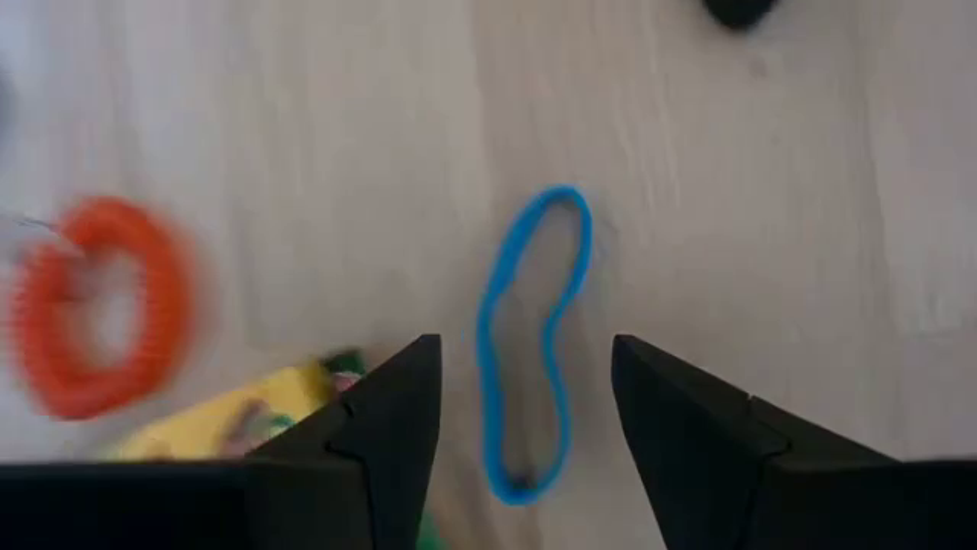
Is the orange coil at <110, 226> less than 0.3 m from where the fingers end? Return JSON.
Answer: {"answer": true}
